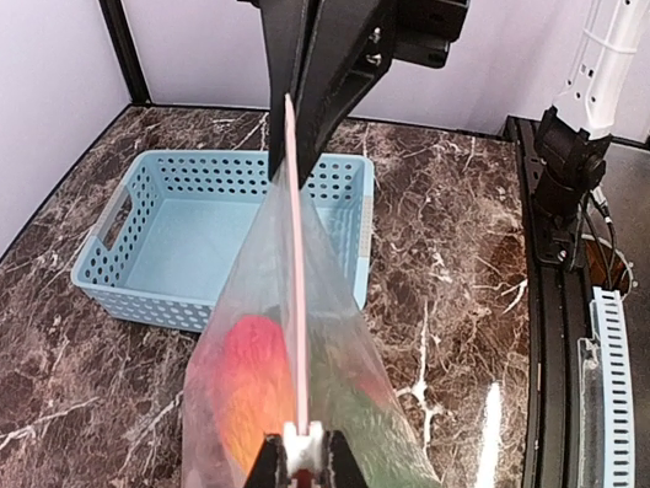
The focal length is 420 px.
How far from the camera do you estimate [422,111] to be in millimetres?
702

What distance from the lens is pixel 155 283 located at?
46.6 centimetres

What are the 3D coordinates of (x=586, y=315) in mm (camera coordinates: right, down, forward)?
(300, 83, 415)

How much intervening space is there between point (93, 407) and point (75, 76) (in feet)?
1.856

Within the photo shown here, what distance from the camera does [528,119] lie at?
25.73 inches

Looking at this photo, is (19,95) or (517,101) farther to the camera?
(517,101)

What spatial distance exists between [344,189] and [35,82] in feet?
1.721

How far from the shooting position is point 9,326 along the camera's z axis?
1.404 ft

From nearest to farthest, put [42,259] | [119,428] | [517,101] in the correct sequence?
[119,428] < [42,259] < [517,101]

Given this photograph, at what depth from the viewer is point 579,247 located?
468mm

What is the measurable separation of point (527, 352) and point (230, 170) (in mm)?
401

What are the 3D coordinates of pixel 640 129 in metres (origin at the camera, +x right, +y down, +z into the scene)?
(0.572, -0.195, 0.593)

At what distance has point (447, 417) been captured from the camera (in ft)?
1.189

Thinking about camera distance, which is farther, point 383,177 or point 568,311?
point 383,177

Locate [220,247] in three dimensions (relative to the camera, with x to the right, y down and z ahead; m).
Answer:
(-0.125, 0.005, 0.497)

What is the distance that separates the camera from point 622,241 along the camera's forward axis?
0.474m

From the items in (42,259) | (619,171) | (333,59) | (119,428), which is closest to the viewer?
(333,59)

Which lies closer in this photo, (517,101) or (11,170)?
(11,170)

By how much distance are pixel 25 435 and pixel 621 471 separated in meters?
0.611

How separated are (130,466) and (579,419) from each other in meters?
0.436

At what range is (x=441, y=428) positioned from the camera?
357mm

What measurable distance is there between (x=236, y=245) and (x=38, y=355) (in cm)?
28.1

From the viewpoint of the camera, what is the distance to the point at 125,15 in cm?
66.0
